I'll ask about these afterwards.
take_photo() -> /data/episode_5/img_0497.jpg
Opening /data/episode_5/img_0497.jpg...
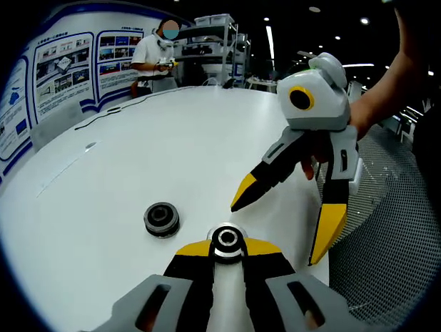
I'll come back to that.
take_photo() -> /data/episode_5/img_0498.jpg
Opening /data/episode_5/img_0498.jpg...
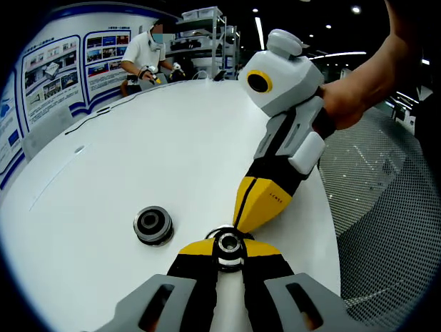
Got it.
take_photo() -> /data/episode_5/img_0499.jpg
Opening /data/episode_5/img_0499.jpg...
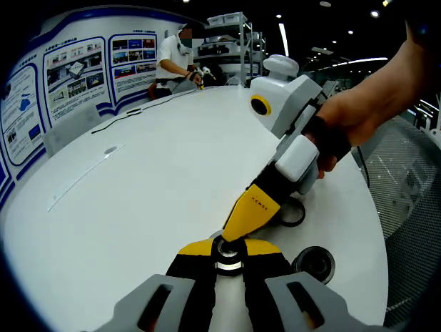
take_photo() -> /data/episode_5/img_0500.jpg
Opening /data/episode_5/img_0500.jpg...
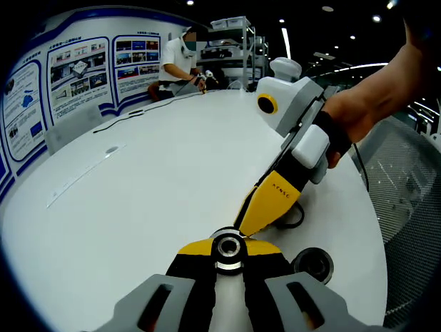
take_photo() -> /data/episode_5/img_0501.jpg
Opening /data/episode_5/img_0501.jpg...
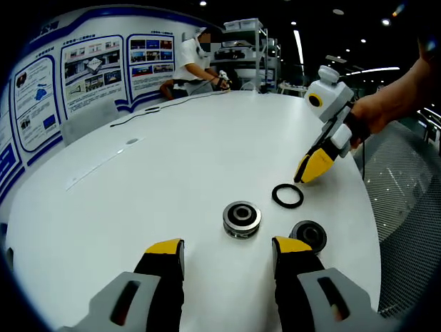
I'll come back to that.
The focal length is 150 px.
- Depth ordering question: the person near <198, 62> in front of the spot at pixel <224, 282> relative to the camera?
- No
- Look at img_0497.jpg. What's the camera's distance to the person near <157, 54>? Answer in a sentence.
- The camera depth at the person near <157, 54> is 109.8 centimeters.
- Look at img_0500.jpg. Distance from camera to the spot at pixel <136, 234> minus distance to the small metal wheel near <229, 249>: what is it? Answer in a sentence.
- Relative to the small metal wheel near <229, 249>, the spot at pixel <136, 234> is further back by 2.4 centimeters.
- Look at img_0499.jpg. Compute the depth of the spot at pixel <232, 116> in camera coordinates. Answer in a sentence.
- The spot at pixel <232, 116> appears at a camera distance of 47.8 centimeters.
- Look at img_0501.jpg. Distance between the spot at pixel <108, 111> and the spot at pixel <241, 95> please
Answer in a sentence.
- The Euclidean distance from the spot at pixel <108, 111> to the spot at pixel <241, 95> measures 105.0 centimeters.
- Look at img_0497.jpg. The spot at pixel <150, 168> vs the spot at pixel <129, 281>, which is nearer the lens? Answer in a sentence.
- Between the spot at pixel <129, 281> and the spot at pixel <150, 168>, the nearer to the camera turns out to be the spot at pixel <129, 281>.
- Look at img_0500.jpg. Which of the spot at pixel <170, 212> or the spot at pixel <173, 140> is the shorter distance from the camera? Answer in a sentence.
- Comparing the spot at pixel <170, 212> with the spot at pixel <173, 140>, the nearer to the camera is the spot at pixel <170, 212>.
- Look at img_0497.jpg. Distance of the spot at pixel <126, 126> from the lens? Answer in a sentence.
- The spot at pixel <126, 126> lies at roughly 45.5 centimeters from the camera.
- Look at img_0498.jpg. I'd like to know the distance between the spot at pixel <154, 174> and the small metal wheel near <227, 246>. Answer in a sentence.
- The segment joining the spot at pixel <154, 174> and the small metal wheel near <227, 246> has a length of 15.7 centimeters.
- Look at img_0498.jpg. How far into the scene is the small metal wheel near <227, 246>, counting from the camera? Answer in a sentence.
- From where the picture was taken, the small metal wheel near <227, 246> is about 12.6 centimeters away.
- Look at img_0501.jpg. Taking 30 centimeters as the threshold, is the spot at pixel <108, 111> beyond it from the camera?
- Yes
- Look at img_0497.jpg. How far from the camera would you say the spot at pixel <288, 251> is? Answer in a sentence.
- The distance from the camera to the spot at pixel <288, 251> comes out to 13.8 centimeters.
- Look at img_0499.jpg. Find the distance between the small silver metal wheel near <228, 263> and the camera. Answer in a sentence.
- The distance from the camera to the small silver metal wheel near <228, 263> is 10.3 centimeters.
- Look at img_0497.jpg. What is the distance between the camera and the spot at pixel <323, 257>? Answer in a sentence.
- The image puts the spot at pixel <323, 257> at a depth of 12.3 centimeters.
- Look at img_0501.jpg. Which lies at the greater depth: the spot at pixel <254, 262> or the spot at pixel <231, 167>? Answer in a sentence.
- As for the spot at pixel <254, 262> and the spot at pixel <231, 167>, the farther away is the spot at pixel <231, 167>.
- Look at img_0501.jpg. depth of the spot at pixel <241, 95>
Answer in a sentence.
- The spot at pixel <241, 95> appears at a camera distance of 118.5 centimeters.
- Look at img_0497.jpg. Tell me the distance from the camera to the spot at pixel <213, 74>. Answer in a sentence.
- From the lens, the spot at pixel <213, 74> is about 236.0 centimeters away.
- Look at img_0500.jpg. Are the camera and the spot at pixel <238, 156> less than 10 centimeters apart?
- No
